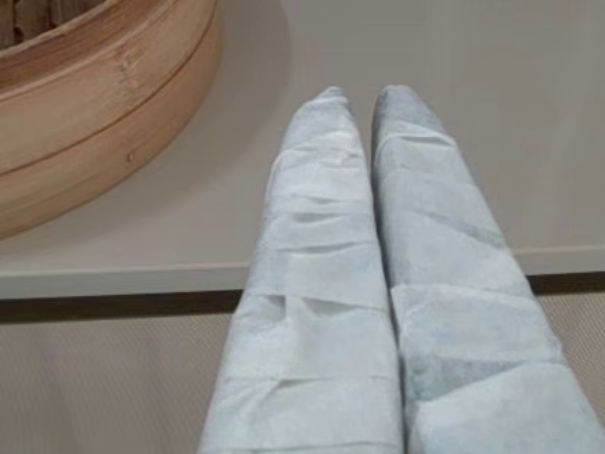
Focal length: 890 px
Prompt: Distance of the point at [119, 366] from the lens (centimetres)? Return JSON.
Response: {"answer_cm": 39.3}

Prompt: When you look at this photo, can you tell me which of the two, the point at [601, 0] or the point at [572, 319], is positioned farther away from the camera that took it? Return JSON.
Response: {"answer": "point at [601, 0]"}

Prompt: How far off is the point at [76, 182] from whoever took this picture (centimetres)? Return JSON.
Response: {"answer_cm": 35.4}

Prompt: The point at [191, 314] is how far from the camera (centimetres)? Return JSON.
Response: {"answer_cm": 37.2}

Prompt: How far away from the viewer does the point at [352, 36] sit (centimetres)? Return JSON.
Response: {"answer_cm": 44.9}

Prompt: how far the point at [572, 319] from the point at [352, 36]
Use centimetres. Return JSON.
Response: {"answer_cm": 17.2}

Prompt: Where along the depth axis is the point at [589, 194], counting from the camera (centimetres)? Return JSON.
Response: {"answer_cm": 38.0}

